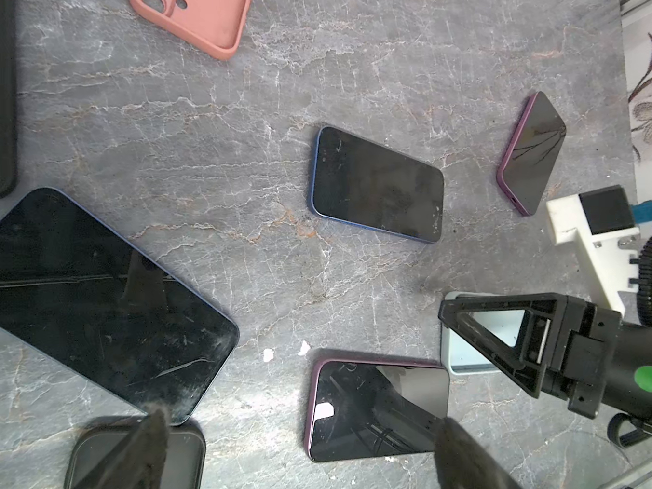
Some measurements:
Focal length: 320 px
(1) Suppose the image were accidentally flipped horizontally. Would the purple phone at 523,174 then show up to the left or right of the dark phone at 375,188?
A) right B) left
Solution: B) left
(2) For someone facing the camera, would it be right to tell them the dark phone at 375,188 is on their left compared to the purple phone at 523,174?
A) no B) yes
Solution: A) no
